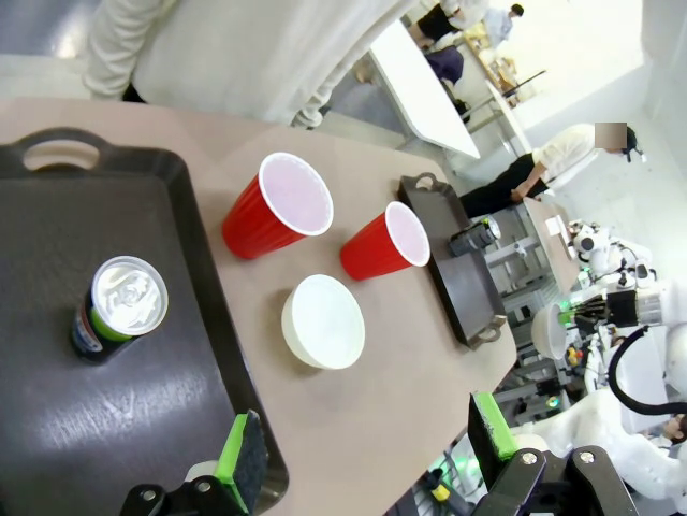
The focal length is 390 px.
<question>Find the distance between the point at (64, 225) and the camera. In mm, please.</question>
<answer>approximately 304 mm</answer>
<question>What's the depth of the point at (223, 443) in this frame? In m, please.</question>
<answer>approximately 0.345 m</answer>
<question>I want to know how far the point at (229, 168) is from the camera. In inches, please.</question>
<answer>approximately 19.3 in</answer>
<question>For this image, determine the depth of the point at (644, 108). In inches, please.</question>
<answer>approximately 115.9 in</answer>
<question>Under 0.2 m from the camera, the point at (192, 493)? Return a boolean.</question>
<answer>true</answer>
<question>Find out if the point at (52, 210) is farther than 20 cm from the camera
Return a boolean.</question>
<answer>true</answer>
